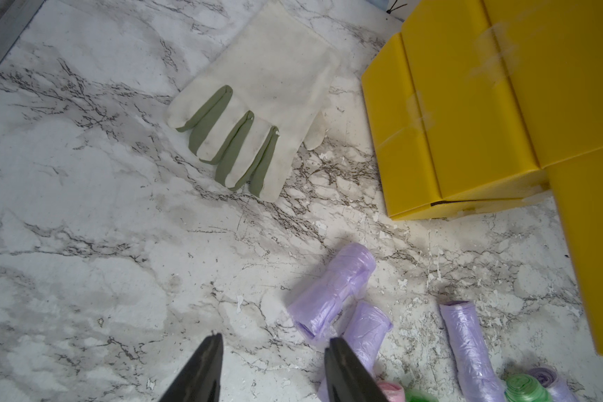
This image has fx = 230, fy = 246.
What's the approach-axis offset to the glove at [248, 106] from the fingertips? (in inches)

about 9.2 in

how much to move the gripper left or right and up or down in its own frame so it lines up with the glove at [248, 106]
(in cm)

2.7 cm left; 6.8 cm up

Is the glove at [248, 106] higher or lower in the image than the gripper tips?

higher

